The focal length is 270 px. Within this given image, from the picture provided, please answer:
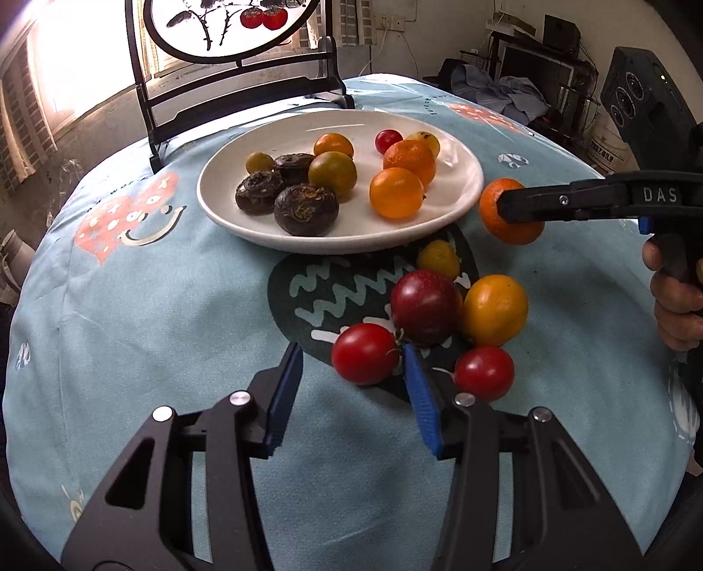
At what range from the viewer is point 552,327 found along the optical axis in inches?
5.62

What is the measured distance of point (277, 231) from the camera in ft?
0.61

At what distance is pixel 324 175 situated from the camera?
19.2cm

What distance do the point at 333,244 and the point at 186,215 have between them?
170 mm

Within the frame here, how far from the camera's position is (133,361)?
12.4 cm

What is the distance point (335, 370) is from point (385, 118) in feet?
0.98

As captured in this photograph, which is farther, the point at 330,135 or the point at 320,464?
the point at 330,135

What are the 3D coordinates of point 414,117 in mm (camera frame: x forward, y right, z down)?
(357, 97, -250)

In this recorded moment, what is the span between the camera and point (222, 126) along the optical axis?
1.260ft

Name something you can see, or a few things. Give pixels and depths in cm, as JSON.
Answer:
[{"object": "orange-yellow fruit", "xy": [495, 309], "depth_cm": 12.2}, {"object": "small yellow fruit", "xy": [438, 259], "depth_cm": 15.5}, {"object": "red cherry tomato", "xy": [364, 358], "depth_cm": 11.5}, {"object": "dark red plum", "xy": [425, 307], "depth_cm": 12.3}]

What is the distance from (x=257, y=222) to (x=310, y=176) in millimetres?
54

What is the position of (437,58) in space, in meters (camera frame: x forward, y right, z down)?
(1.024, 0.455, -1.168)

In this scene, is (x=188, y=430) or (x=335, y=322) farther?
(x=335, y=322)

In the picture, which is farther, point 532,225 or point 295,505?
point 532,225

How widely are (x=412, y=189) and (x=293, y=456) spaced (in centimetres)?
17.5

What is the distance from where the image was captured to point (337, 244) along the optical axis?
5.65 inches

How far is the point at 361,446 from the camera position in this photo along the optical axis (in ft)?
0.35

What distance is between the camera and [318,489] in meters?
0.09
